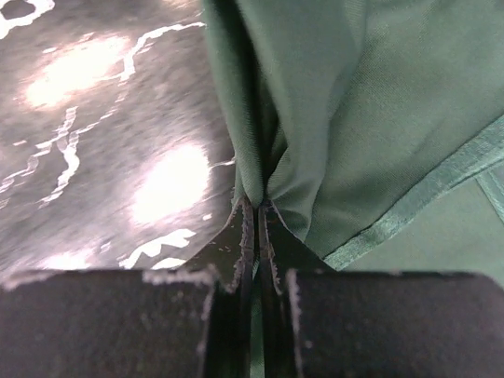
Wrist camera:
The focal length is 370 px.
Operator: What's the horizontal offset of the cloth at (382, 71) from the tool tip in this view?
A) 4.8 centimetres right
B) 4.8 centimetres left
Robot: A
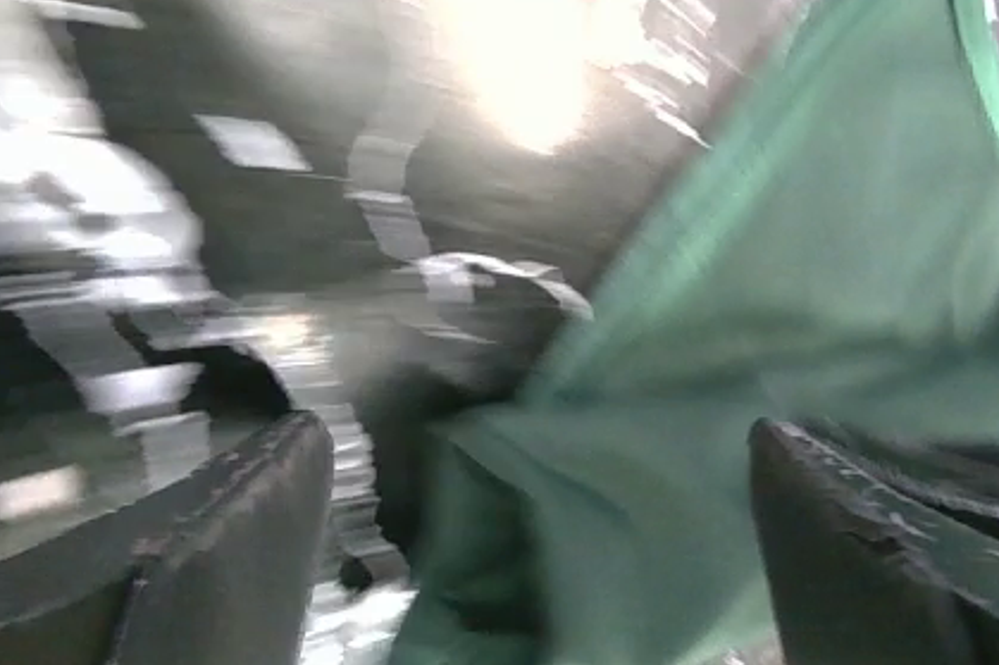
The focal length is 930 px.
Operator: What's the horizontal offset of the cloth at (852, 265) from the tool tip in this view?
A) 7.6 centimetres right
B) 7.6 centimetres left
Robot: A
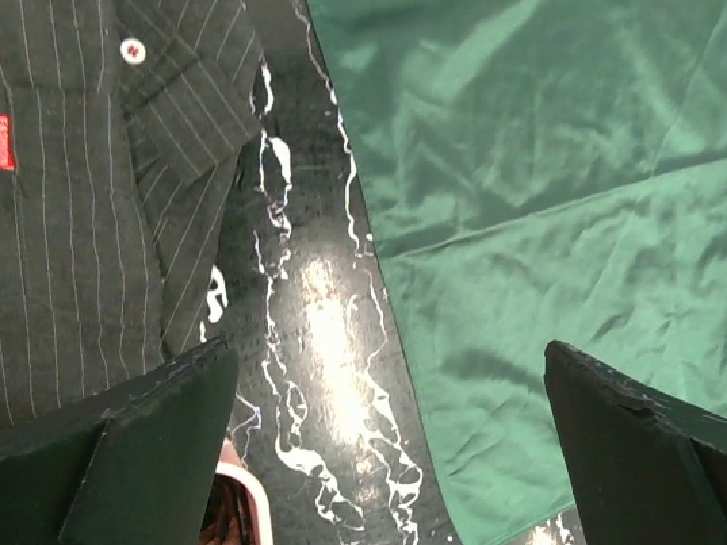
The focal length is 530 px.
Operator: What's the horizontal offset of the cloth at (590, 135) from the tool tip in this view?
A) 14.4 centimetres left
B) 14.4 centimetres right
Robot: B
